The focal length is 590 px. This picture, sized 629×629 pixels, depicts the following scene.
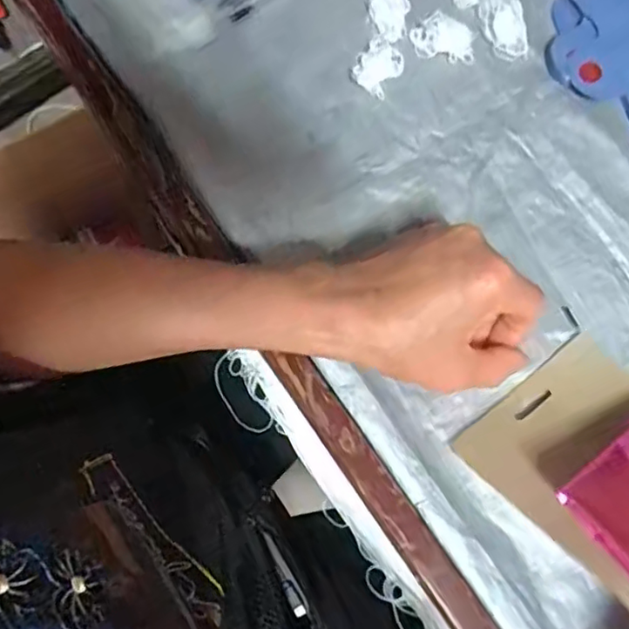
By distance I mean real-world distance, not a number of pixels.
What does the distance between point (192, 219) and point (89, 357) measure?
0.12 m

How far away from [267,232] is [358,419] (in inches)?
5.21

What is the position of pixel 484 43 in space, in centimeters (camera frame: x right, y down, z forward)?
(11.7, -18.7, 41.9)

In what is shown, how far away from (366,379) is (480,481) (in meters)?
0.09

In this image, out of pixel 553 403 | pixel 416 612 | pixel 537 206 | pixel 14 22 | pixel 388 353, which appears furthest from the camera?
pixel 14 22

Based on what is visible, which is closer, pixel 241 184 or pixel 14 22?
pixel 241 184

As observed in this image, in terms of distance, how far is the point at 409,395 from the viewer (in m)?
0.36

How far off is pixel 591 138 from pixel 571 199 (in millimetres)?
47

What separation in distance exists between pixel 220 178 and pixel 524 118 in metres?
0.21

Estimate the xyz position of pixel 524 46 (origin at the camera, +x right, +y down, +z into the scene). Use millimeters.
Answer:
(144, -184, 418)

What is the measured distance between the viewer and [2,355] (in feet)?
0.94

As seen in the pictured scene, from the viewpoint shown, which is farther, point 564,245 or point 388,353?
point 564,245

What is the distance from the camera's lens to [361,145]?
1.323ft

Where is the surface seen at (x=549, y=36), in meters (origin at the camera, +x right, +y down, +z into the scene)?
(0.162, -0.192, 0.421)

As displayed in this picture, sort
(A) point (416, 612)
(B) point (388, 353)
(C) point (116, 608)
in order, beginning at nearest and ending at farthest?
(C) point (116, 608) → (B) point (388, 353) → (A) point (416, 612)

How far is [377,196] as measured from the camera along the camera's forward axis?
1.303ft

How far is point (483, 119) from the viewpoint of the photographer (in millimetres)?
407

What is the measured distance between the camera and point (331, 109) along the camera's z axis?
1.343 feet

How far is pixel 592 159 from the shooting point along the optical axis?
1.330 feet

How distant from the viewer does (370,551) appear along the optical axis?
528 mm

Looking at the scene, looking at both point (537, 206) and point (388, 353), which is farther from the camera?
point (537, 206)

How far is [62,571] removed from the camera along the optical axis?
0.708ft
